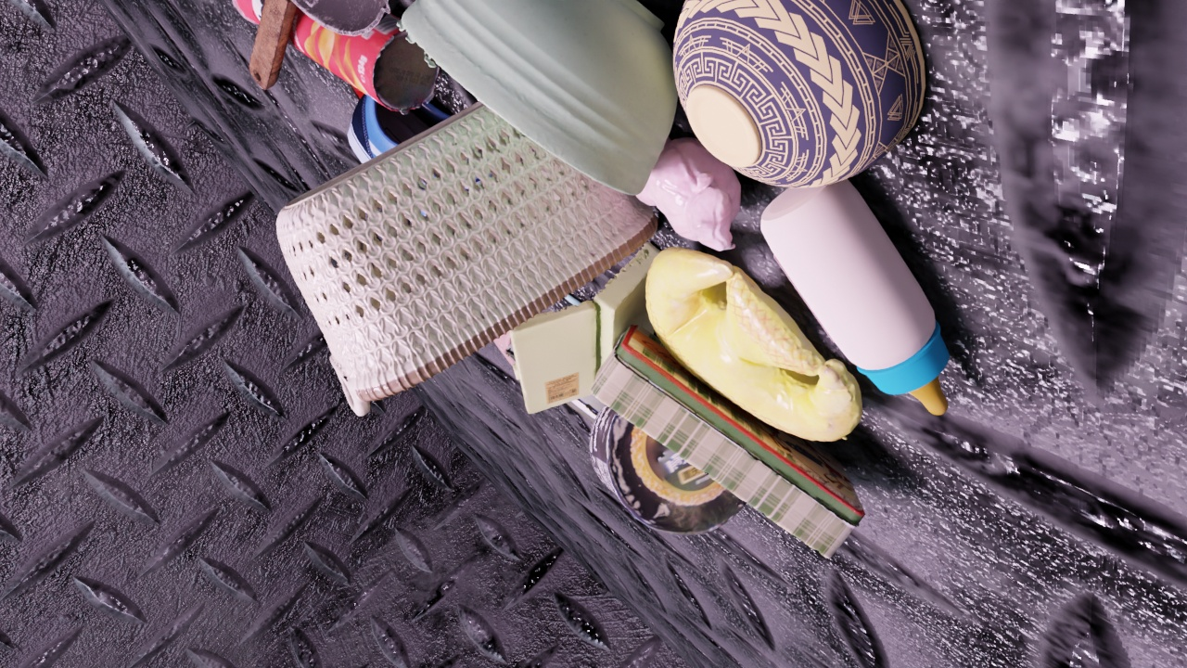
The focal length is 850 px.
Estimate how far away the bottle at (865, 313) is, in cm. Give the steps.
Endpoints: (788, 188), (940, 415)
Physical size ≈ 13.9 cm
Size in the image = √((940 - 788)² + (415 - 188)²) = 273 px
Depth = focal length × physical size / size in the image = 850 × 13.9 / 273 = 43.3 cm
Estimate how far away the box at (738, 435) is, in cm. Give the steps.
Endpoints: (609, 356), (854, 527)
Physical size ≈ 21.8 cm
Size in the image = √((854 - 609)² + (527 - 356)²) = 299 px
Depth = focal length × physical size / size in the image = 850 × 21.8 / 299 = 62.0 cm
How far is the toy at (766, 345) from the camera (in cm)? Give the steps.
Endpoints: (652, 260), (845, 438)
Physical size ≈ 17.4 cm
Size in the image = √((845 - 652)² + (438 - 260)²) = 263 px
Depth = focal length × physical size / size in the image = 850 × 17.4 / 263 = 56.2 cm
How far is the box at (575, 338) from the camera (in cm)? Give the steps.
Endpoints: (511, 346), (658, 252)
Physical size ≈ 14.6 cm
Size in the image = √((658 - 511)² + (346 - 252)²) = 174 px
Depth = focal length × physical size / size in the image = 850 × 14.6 / 174 = 71.3 cm
